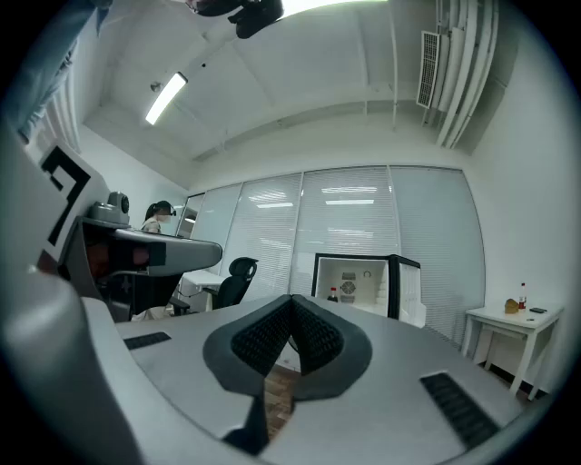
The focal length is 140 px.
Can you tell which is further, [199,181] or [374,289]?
[199,181]

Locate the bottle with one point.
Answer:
[333, 295]

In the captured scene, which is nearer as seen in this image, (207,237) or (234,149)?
(207,237)

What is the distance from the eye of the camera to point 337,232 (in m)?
1.416

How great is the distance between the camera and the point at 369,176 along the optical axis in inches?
56.94

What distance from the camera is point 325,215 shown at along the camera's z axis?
1.523m

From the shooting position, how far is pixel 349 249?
1.320 meters

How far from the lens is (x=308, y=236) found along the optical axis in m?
1.531

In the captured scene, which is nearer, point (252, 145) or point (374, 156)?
point (374, 156)

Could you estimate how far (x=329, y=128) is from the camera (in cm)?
190.8

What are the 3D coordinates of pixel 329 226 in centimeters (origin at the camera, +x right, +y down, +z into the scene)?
(39.9, -2.2, 147.1)

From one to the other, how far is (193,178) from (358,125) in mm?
4160

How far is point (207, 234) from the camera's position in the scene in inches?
87.83

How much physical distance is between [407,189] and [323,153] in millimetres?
1180

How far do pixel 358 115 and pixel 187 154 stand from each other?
406.0 cm

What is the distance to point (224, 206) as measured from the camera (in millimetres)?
2265

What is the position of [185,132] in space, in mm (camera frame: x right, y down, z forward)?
(-2369, -2136, 2193)

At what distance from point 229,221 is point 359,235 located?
1.886 meters
